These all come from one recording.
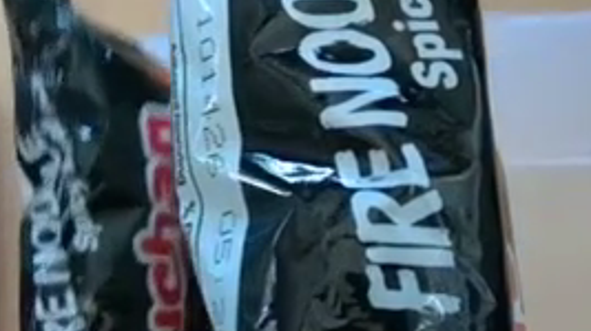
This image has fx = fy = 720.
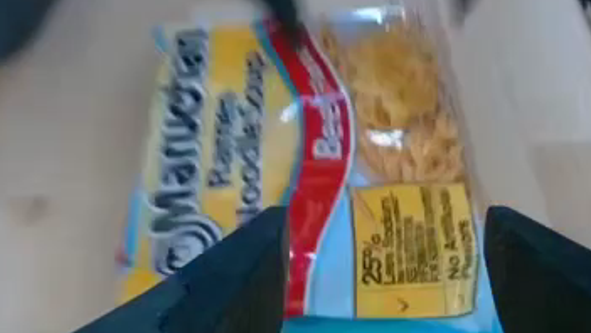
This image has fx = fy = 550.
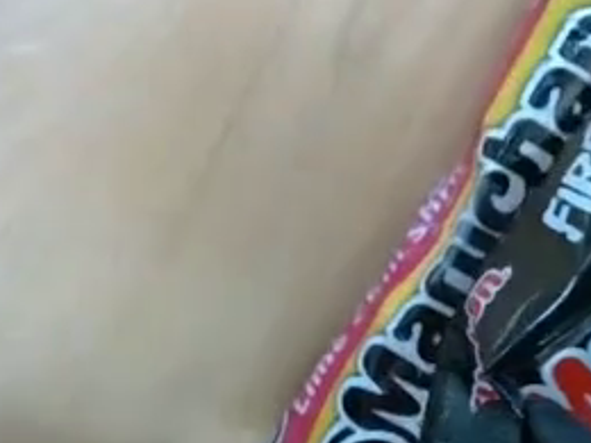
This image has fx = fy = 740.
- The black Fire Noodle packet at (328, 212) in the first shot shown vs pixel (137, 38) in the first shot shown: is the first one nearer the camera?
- yes
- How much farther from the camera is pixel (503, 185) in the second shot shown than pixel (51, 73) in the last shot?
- 0.080 metres
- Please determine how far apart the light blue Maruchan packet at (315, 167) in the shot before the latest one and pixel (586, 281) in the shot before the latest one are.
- around 0.112 metres
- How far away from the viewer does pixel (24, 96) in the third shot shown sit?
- around 0.127 metres
